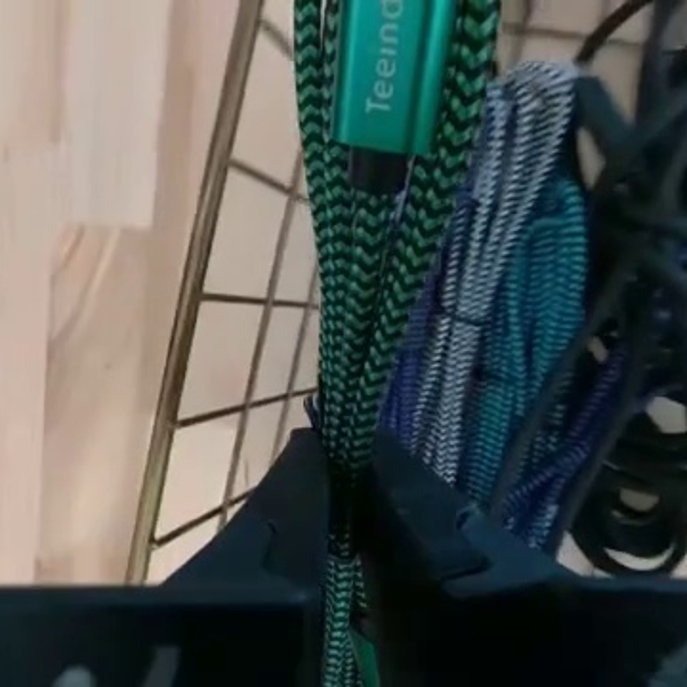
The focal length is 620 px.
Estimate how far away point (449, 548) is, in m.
0.065
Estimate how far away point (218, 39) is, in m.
0.253
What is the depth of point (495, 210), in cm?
17.5
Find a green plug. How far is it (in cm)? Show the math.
Location: (394, 79)
Edges: (338, 68), (439, 79)
Size in pixels = sqrt((439 - 338)^2 + (79 - 68)^2) = 102 px
Real size ≈ 1.2 cm
Depth = focal length * real size / size in pixels = 620 * 1.2 / 102 = 7.3 cm
